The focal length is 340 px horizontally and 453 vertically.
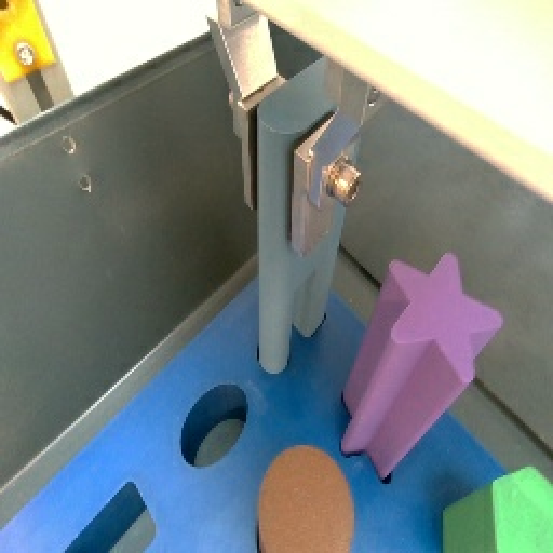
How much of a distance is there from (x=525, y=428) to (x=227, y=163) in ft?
0.900

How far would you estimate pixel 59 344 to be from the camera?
224 millimetres

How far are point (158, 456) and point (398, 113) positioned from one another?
278 millimetres

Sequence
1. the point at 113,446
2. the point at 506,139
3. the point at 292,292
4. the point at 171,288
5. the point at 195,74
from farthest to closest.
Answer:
the point at 171,288
the point at 195,74
the point at 113,446
the point at 292,292
the point at 506,139

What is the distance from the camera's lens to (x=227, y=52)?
11.5 cm

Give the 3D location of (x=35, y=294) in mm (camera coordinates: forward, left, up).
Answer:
(205, 144, -8)

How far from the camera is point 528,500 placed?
14.3cm

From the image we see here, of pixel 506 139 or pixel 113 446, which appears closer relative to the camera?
pixel 506 139

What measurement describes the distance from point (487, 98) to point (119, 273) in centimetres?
23.2

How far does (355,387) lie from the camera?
191 mm

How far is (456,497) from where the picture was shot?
0.189 m

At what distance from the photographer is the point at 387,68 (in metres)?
0.060

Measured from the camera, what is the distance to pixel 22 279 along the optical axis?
0.648 ft

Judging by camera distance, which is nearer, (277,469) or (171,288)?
(277,469)

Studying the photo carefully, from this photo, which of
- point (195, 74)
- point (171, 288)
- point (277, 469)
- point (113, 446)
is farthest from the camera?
point (171, 288)

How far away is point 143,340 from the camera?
0.267 metres

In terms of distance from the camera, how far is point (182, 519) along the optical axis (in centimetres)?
18.0

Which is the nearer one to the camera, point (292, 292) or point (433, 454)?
point (292, 292)

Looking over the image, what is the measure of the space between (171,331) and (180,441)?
0.315 feet

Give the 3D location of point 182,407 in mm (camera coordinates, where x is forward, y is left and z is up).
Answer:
(209, 54, -61)

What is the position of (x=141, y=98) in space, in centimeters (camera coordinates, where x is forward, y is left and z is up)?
(21.0, 8.1, 8.4)

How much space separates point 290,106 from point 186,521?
16.5cm

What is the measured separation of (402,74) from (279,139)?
56mm
